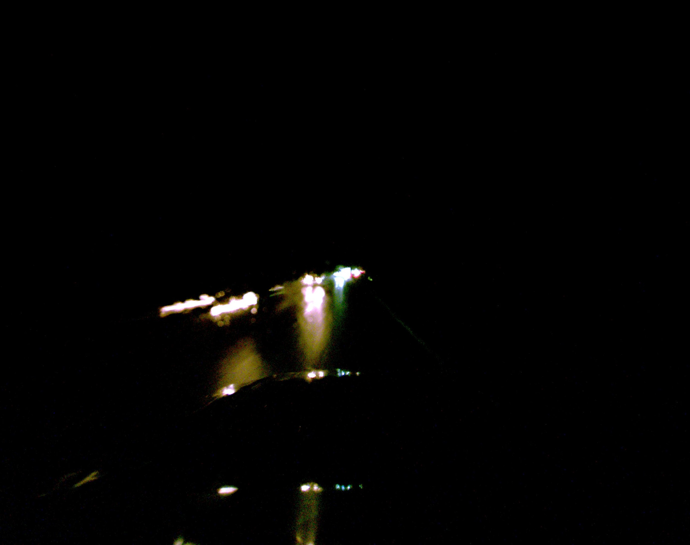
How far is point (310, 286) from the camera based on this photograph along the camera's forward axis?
29503 mm

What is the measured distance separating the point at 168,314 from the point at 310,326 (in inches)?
251

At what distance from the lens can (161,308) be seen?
1144cm

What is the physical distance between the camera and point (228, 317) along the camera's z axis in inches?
308

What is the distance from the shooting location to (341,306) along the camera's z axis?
11453mm

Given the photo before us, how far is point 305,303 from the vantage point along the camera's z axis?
12.6m

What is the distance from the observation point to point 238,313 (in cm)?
796

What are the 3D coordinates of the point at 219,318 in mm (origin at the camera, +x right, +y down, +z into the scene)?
(-3934, 1421, 7785)

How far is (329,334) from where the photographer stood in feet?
21.5

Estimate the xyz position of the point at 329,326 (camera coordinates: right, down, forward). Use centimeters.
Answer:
(-59, 157, 741)

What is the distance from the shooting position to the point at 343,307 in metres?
11.3

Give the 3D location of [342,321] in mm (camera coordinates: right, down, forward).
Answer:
(-225, 1557, 8061)

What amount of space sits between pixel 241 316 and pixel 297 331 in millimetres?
2265

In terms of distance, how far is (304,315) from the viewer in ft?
29.9
